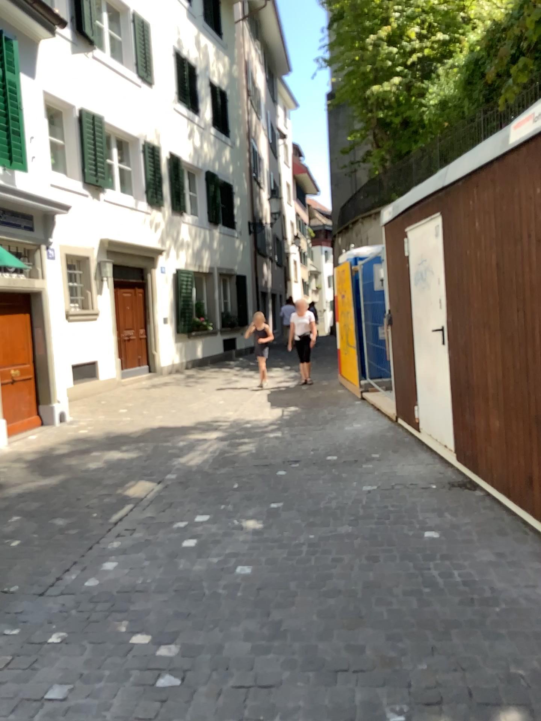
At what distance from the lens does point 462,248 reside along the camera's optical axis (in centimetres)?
434

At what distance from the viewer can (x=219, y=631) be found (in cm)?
282

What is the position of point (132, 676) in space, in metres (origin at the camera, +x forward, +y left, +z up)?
(2.54, 0.60, -1.37)

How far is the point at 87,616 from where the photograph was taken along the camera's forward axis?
10.1 ft

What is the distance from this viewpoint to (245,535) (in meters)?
3.98

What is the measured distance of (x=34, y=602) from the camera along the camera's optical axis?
3289mm

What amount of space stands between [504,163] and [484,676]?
2757 millimetres

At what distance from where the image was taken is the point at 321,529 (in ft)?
13.0

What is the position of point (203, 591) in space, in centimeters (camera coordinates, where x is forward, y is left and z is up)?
(323, 38, -128)

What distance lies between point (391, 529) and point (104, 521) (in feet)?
7.05

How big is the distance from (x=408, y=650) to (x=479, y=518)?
5.25 ft

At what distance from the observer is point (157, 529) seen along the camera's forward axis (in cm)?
423

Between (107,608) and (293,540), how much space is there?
1225 millimetres

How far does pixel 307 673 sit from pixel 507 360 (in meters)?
2.22

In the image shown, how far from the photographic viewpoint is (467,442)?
4547 millimetres

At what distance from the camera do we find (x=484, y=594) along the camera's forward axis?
117 inches

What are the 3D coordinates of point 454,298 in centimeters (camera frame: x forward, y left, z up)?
(461, -142, 47)
